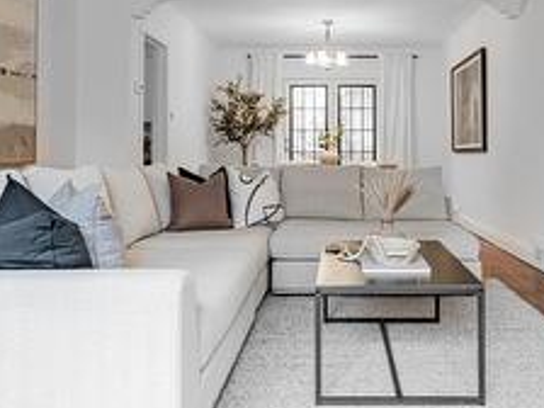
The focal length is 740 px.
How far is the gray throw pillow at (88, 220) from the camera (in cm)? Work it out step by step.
Edge pixels: (65, 182), (124, 264)
True size ~ 33.8 cm
Size in pixels = sqrt((124 - 65)**2 + (264 - 182)**2) = 101 px
Distance = focal length * true size / size in pixels = 740 * 33.8 / 101 = 247.6 cm
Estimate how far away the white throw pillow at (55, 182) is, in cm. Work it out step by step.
Edge pixels: (23, 178), (108, 188)
True size ~ 35.0 cm
Size in pixels = sqrt((108 - 23)**2 + (188 - 178)**2) = 86 px
Distance = focal length * true size / size in pixels = 740 * 35.0 / 86 = 301.2 cm
